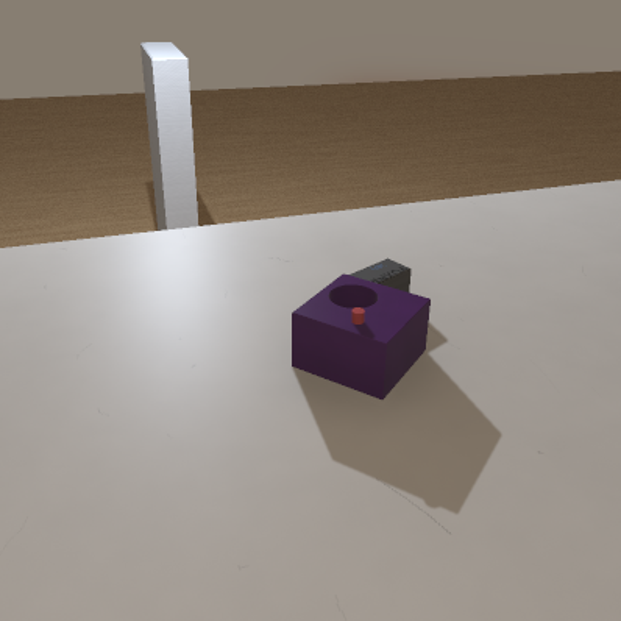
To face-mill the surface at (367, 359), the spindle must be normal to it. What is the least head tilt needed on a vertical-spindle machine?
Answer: 90°.
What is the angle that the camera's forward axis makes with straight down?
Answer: 60°.
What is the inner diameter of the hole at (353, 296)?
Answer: 3.2cm.
